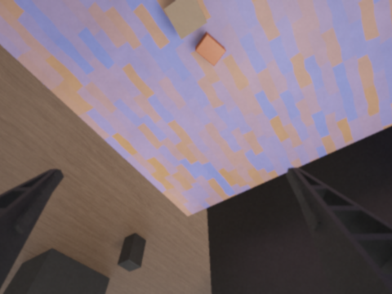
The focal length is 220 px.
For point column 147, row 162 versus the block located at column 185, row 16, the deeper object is point column 147, row 162.
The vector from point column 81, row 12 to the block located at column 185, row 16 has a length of 16.0 cm.
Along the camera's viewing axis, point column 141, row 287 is 220.0 cm out.
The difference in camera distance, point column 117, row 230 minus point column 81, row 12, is 133.0 cm.
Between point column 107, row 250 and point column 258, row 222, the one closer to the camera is point column 258, row 222.
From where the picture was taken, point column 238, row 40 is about 35.0 cm away.
